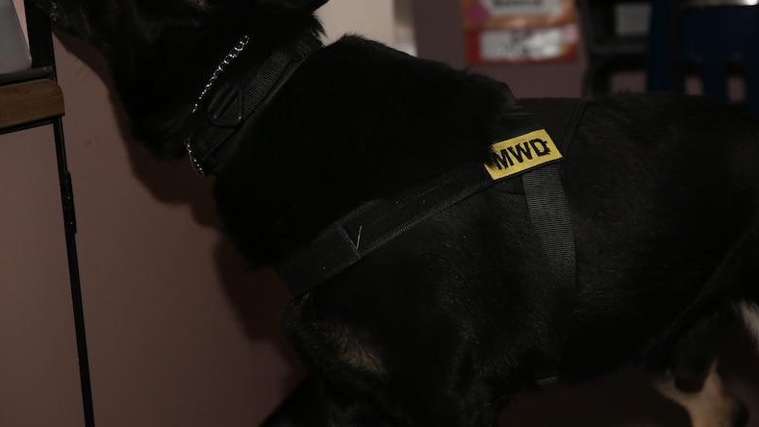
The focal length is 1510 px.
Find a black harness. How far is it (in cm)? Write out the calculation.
Position in the image: (394, 216)
Endpoints: (193, 122), (569, 226)
Apparent size = sqrt((569 - 193)^2 + (226 - 122)^2) = 390 px
Actual size: about 47.1 cm
Distance = focal length * actual size / apparent size = 1510 * 47.1 / 390 = 182.4 cm
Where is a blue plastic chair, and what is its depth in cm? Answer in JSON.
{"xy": [741, 35], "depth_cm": 295.3}
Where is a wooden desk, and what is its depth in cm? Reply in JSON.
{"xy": [630, 22], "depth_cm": 356.9}
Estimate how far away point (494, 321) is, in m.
1.85
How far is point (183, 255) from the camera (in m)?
2.23
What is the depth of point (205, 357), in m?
2.28
